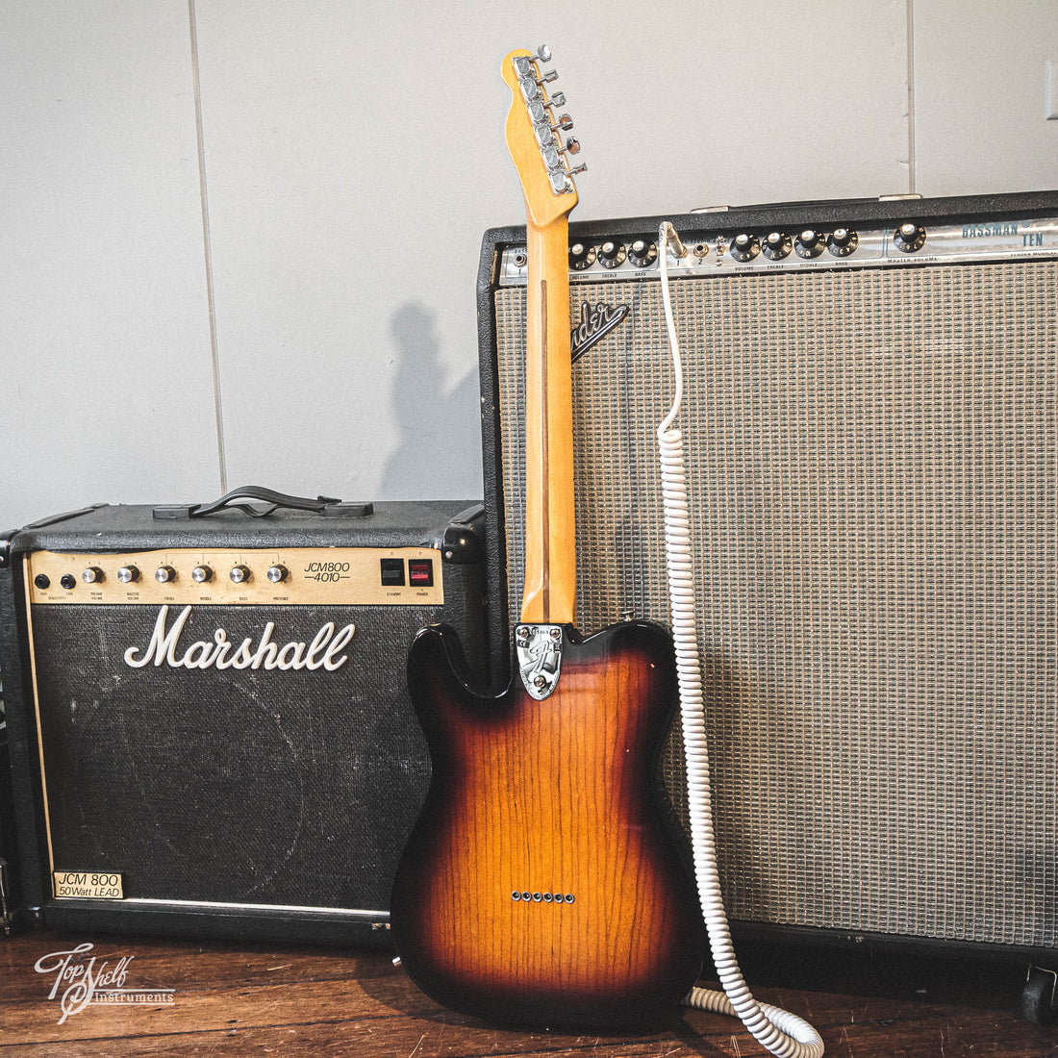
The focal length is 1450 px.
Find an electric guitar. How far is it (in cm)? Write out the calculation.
Pixel: (553, 744)
Edge pixels: (539, 56), (553, 1019)
Span in the image = √((553 − 539)² + (1019 − 56)²) = 963 px
Real span ≈ 95.3 cm
Depth = focal length × real span / span in the image = 1450 × 95.3 / 963 = 143.5 cm
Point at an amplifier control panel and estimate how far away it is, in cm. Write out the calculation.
Pixel: (241, 575)
Edge pixels: (25, 579), (441, 575)
Span in the image = √((441 − 25)² + (579 − 575)²) = 416 px
Real span ≈ 44.7 cm
Depth = focal length × real span / span in the image = 1450 × 44.7 / 416 = 155.8 cm
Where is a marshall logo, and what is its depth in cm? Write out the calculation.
Pixel: (243, 651)
Edge pixels: (129, 648), (342, 648)
Span in the image = 342 − 129 = 213 px
Real span ≈ 23.0 cm
Depth = focal length × real span / span in the image = 1450 × 23.0 / 213 = 156.6 cm
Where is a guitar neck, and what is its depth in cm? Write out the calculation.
Pixel: (550, 432)
Edge pixels: (547, 222), (550, 622)
Span in the image = √((550 − 547)² + (622 − 222)²) = 400 px
Real span ≈ 40.0 cm
Depth = focal length × real span / span in the image = 1450 × 40.0 / 400 = 145.0 cm
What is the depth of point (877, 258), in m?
1.404
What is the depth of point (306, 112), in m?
1.865
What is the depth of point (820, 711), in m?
1.450
